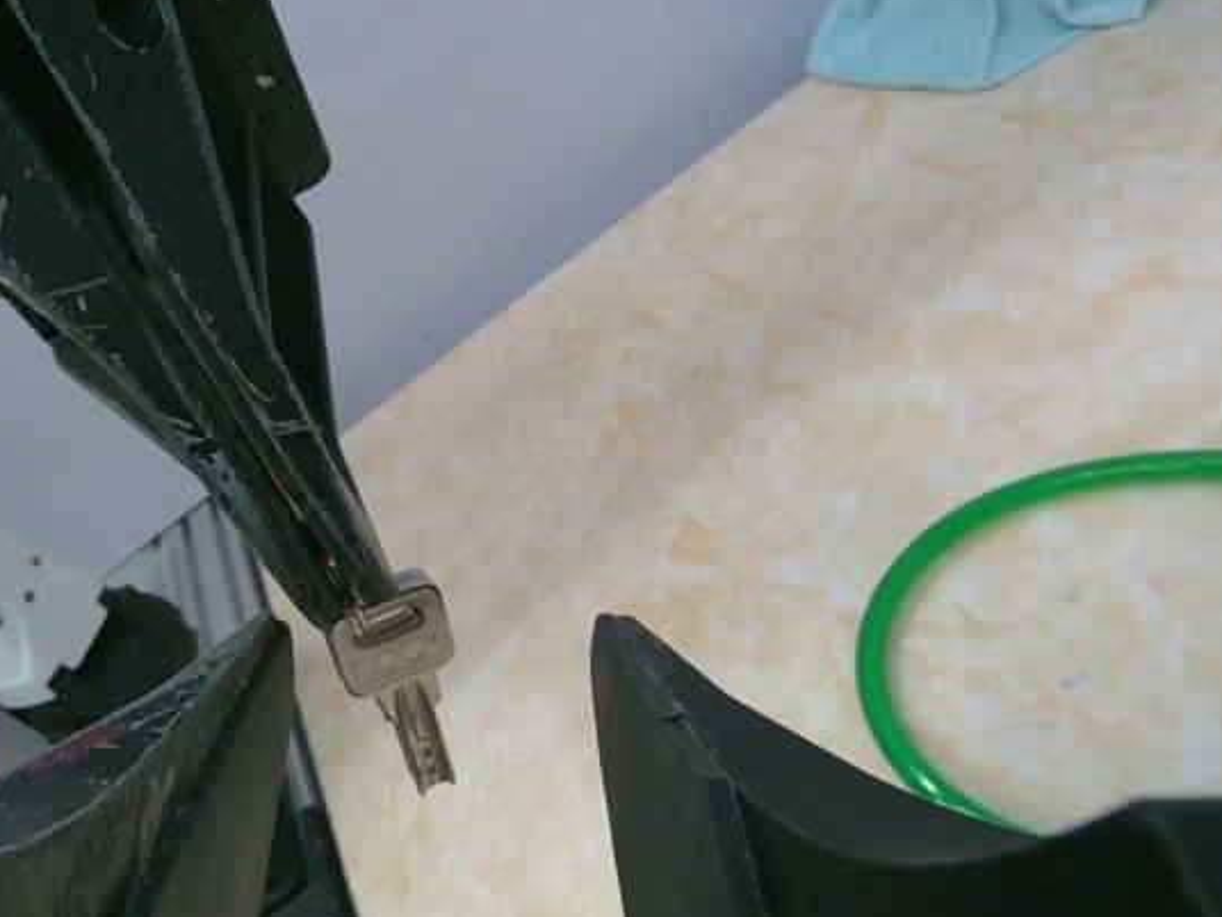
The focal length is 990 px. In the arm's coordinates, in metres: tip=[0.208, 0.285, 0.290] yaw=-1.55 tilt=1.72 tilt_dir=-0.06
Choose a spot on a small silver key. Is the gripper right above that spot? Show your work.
Small silver key: pixel (388, 642)
Going straight down, the gripper lands at: (446, 635)
Offset right in the image: about -0.005 m
Offset up in the image: about -0.005 m
Image right, in the arm's axes = (cos(yaw), sin(yaw)) = (cos(-1.55), sin(-1.55)) = (0.021, -1.000)
Image up, in the arm's axes = (-sin(yaw), cos(yaw)) = (1.000, 0.021)
Move = offset right * image right + offset up * image up = -0.005 * (0.021, -1.000) + (-0.005) * (1.000, 0.021) = (-0.005, 0.005) m
New position = tip + move = (0.208, 0.285) + (-0.005, 0.005) = (0.203, 0.290) m
Length of the move = sqrt((-0.005)^2 + 0.005^2) = 0.007 m
Lined up (within 0.02 m)? 0.007 < 0.02, so yes
